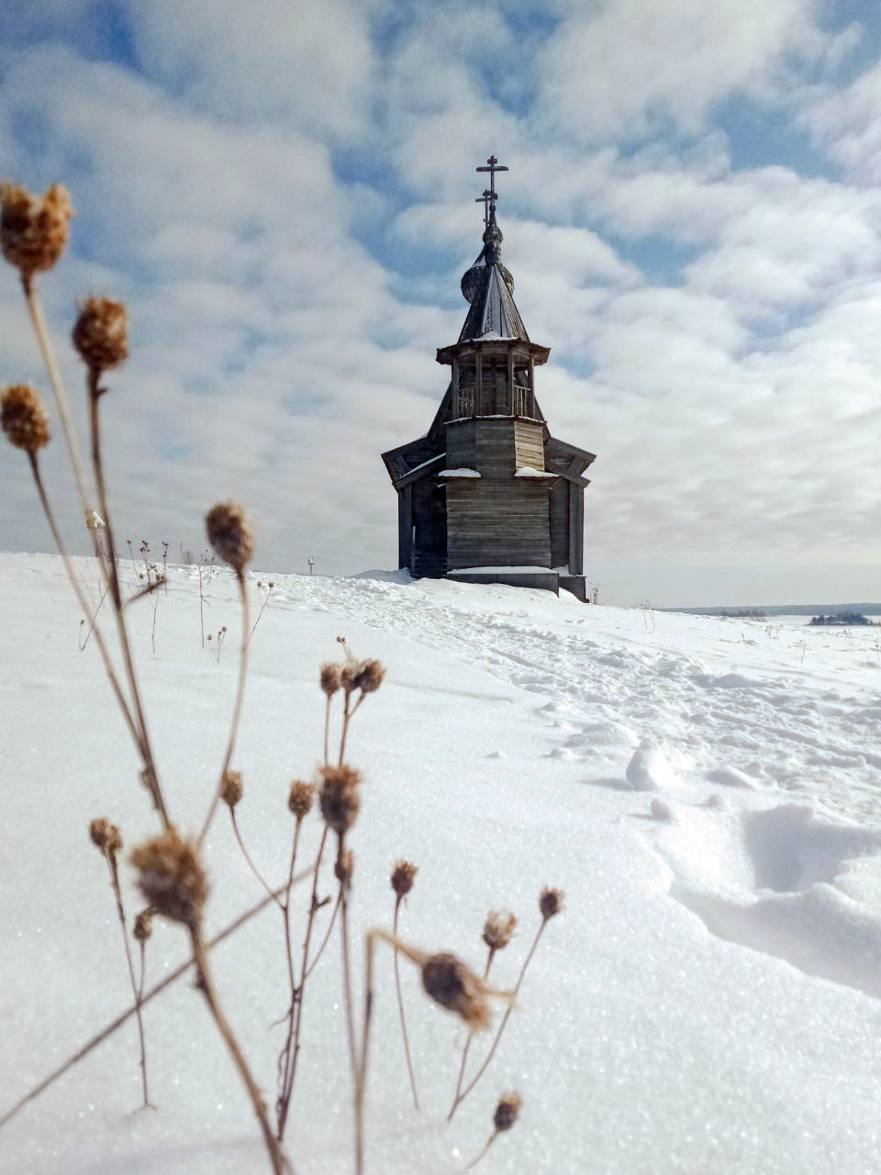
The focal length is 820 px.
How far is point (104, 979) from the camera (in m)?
0.312
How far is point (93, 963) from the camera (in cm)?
31.5
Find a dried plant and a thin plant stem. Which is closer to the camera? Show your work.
Dried plant: at (110, 856), depth ≈ 29.1 cm
Thin plant stem: at (117, 599), depth ≈ 24.5 cm
Comparison: 24.5 < 29.1
Closer: thin plant stem
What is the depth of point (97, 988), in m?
0.309
